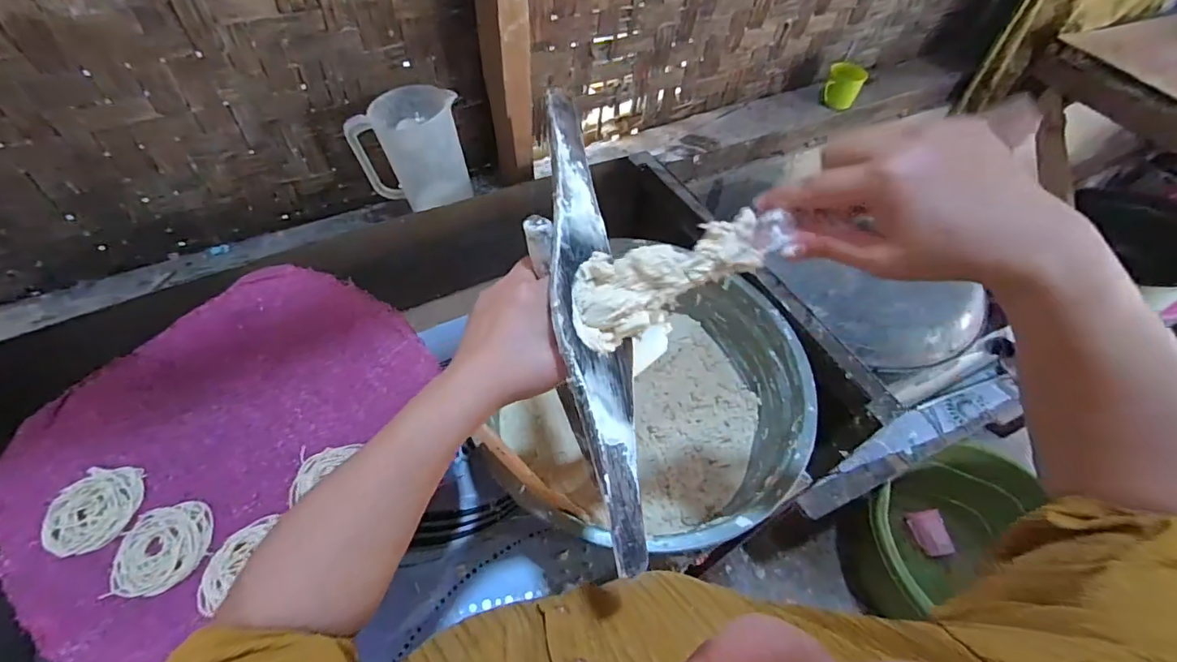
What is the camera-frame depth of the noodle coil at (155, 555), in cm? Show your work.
Edges: (200, 501), (124, 598)
True size across the view ≈ 10.4 cm
Size in pixels = sqrt((200 - 124)^2 + (598 - 501)^2) = 123 px
Focal length ≈ 510 px
Depth = focal length * true size / size in pixels = 510 * 10.4 / 123 = 43.1 cm
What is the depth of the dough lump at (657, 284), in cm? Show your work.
Edges: (571, 314), (774, 246)
True size across the view ≈ 12.9 cm
Size in pixels = sqrt((774 - 571)^2 + (314 - 246)^2) = 214 px
Depth = focal length * true size / size in pixels = 510 * 12.9 / 214 = 30.7 cm
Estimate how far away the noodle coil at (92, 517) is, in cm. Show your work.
Edges: (43, 548), (143, 469)
True size across the view ≈ 11.1 cm
Size in pixels = sqrt((143 - 43)^2 + (548 - 469)^2) = 127 px
Depth = focal length * true size / size in pixels = 510 * 11.1 / 127 = 44.6 cm
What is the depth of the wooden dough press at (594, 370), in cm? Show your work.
Edges: (561, 91), (622, 577)
True size across the view ≈ 30.0 cm
Size in pixels = sqrt((622 - 561)^2 + (577 - 91)^2) = 490 px
Depth = focal length * true size / size in pixels = 510 * 30.0 / 490 = 31.2 cm
